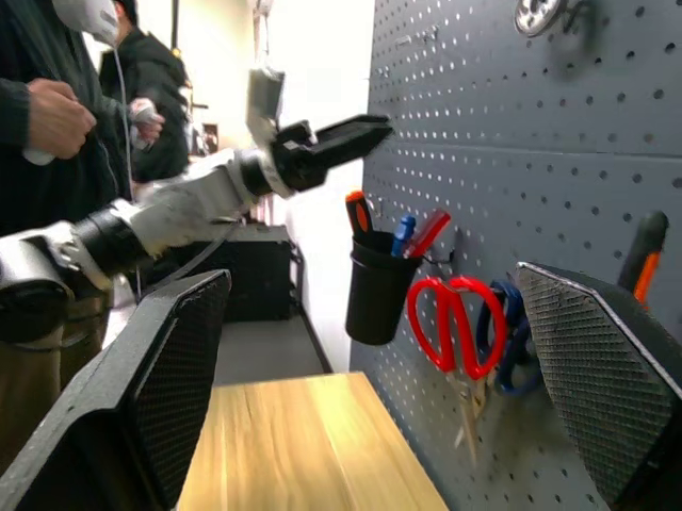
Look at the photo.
Where in the image can you see the cup?
(377, 290)
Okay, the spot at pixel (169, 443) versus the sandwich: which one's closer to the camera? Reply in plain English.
I can't see the sandwich here.
